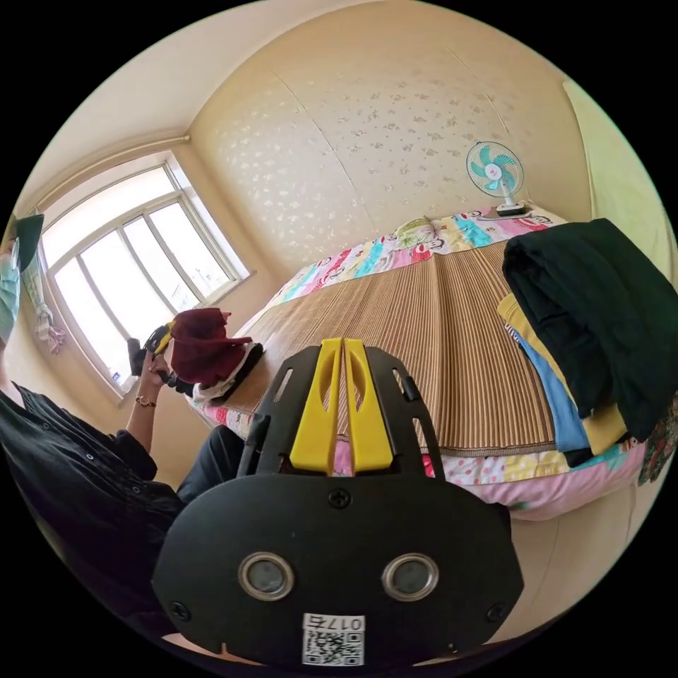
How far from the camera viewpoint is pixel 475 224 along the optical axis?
1.012 m

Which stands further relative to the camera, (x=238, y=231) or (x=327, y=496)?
(x=238, y=231)

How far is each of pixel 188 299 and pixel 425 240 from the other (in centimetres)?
236.2

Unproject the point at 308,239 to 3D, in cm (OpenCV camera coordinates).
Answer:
(-31.0, -115.3, 194.4)

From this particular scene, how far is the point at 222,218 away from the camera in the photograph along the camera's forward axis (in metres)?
1.905

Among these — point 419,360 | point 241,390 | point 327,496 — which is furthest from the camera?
point 241,390

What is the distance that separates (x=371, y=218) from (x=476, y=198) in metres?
0.959

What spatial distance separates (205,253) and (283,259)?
1.002m

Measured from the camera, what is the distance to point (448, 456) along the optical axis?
0.310 m

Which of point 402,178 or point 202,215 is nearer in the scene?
point 402,178

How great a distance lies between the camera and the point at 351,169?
1.314 metres

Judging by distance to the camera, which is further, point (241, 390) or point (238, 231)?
point (238, 231)

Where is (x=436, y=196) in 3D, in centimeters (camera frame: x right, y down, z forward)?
(83.8, -125.4, 125.0)

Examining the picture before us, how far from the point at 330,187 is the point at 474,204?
4.225 ft

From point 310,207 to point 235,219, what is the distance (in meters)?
1.115

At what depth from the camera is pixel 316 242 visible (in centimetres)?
193.7

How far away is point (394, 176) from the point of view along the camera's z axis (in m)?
1.253

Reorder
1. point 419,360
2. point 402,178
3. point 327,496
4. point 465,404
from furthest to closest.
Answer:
point 402,178 > point 419,360 > point 465,404 > point 327,496

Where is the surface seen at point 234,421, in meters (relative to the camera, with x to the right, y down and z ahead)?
(-0.435, 0.317, 0.740)

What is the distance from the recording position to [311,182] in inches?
58.79

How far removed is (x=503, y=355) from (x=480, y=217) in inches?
54.32

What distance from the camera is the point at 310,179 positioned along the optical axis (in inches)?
57.97

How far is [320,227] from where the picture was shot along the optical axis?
180.7cm
